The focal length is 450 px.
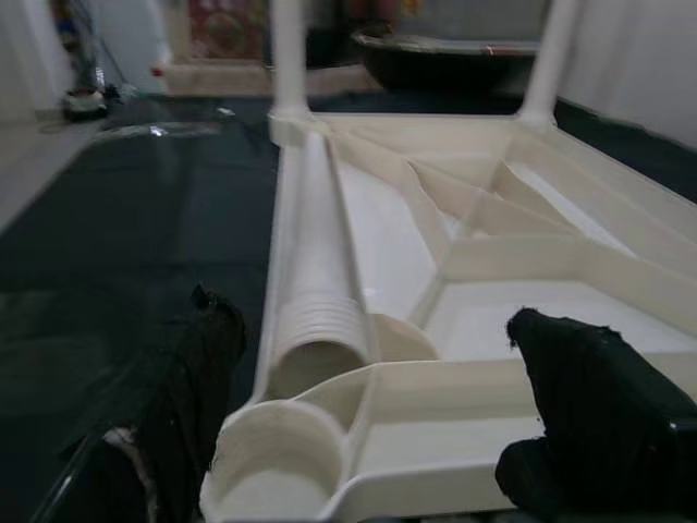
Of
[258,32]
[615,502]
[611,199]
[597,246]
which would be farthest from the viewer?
[258,32]

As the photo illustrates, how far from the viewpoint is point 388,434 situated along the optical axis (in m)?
0.187

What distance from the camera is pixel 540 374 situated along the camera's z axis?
0.092 metres

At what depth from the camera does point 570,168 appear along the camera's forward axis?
0.468m

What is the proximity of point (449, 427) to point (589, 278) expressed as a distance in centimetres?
19.6

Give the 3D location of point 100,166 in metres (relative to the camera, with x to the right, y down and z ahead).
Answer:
(-0.271, -0.105, 0.480)

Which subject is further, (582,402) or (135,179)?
(135,179)

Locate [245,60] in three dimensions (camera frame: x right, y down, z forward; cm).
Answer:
(-24.6, -47.0, 102.9)

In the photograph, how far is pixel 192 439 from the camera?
74mm

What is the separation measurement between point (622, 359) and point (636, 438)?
0.013 meters

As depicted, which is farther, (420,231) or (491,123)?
(491,123)

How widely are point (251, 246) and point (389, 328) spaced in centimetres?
16.1

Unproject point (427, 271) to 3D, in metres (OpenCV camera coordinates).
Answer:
(0.054, 0.006, 0.320)

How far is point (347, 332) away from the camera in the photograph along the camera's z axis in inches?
8.07

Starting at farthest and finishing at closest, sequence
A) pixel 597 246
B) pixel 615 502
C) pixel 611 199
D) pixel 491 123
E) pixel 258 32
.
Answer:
pixel 258 32 > pixel 491 123 > pixel 611 199 > pixel 597 246 > pixel 615 502

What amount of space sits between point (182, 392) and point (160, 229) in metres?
0.326

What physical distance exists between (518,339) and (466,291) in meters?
0.207

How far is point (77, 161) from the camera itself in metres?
0.487

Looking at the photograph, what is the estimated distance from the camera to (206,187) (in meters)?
0.438

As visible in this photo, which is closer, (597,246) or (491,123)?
(597,246)

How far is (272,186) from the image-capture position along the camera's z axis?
0.445 m

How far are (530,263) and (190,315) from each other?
11.09 inches

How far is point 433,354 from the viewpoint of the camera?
0.231 metres
